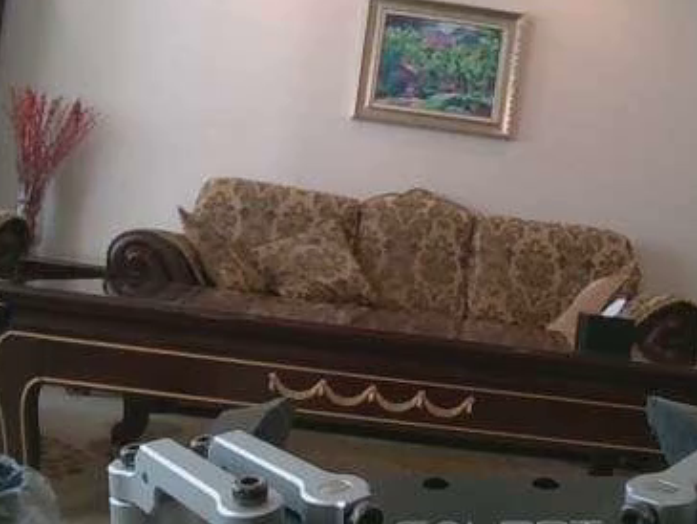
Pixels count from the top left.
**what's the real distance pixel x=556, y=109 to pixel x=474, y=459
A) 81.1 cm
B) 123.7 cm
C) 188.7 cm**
C

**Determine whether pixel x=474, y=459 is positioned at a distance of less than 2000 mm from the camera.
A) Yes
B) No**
B

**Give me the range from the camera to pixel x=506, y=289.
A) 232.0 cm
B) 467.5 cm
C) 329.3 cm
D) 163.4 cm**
C

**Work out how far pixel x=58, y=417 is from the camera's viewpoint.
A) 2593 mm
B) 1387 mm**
A

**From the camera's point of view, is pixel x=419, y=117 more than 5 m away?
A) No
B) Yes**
A

